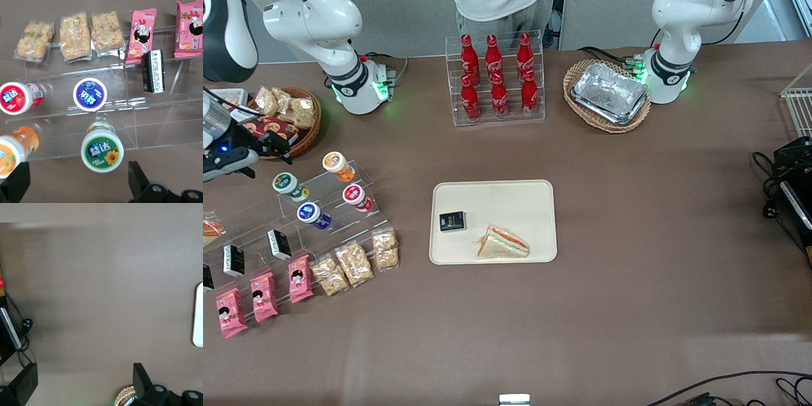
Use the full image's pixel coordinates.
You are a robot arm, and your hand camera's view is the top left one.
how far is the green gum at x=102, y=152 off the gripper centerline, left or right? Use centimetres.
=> 2.4 centimetres right or so.
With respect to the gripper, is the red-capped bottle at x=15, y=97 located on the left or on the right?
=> The red-capped bottle at x=15, y=97? left.
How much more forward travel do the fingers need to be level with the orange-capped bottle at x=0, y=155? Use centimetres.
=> About 6.1 centimetres.
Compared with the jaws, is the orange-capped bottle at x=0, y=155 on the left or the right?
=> From what I can see, left.
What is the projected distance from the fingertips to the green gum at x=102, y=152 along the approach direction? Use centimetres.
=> 5.9 centimetres forward.
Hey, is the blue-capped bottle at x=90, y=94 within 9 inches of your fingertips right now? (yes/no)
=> Yes.
